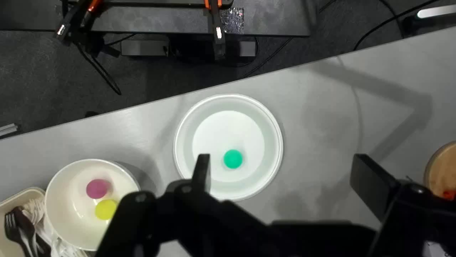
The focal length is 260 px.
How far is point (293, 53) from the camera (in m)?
1.319
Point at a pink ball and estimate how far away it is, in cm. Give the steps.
Pixel: (98, 186)
Edge pixels: (98, 179), (98, 198)
Size in pixels = 198 - 179 = 19 px
True size ≈ 3.8 cm
Distance from the camera = focal length * true size / size in pixels = 260 * 3.8 / 19 = 52.0 cm
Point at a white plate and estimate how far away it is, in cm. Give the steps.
Pixel: (228, 123)
Edge pixels: (184, 117), (275, 173)
Size in pixels = sqrt((275 - 184)^2 + (173 - 117)^2) = 107 px
True size ≈ 22.1 cm
Distance from the camera = focal length * true size / size in pixels = 260 * 22.1 / 107 = 53.7 cm
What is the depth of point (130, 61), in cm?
127.3
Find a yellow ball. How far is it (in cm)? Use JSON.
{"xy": [105, 209], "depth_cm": 52.5}
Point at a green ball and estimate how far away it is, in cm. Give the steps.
Pixel: (233, 155)
Edge pixels: (233, 149), (233, 169)
Size in pixels = 169 - 149 = 20 px
True size ≈ 3.9 cm
Distance from the camera = focal length * true size / size in pixels = 260 * 3.9 / 20 = 50.7 cm
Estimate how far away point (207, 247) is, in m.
0.099
